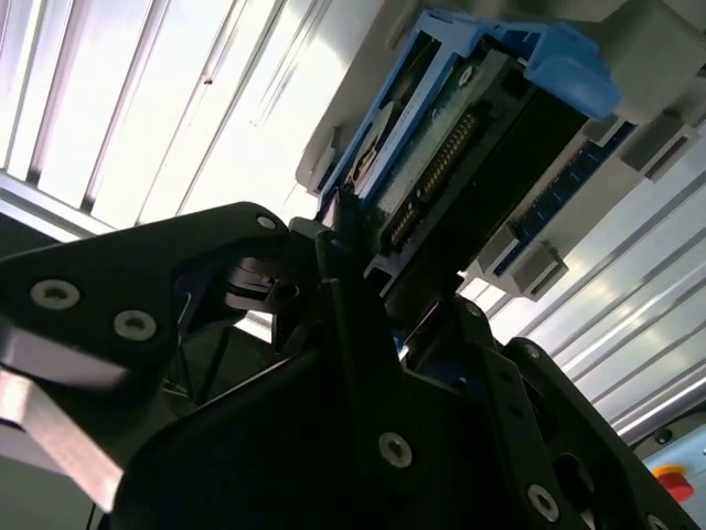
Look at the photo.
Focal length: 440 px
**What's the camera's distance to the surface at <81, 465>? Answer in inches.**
2.5 in

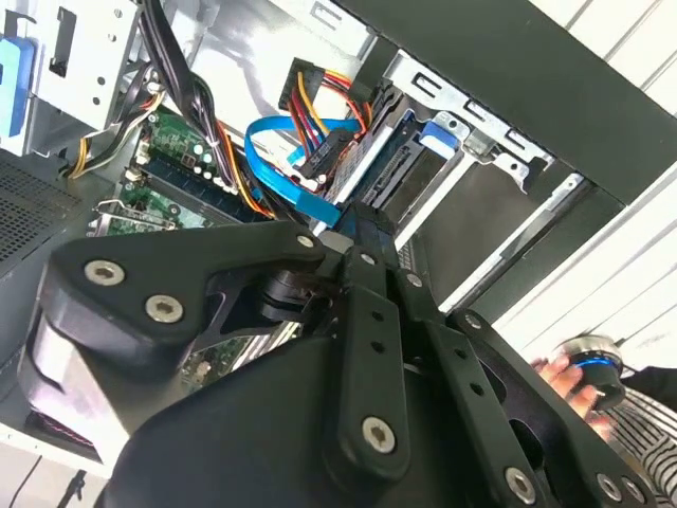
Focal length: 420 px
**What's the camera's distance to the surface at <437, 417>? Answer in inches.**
3.4 in

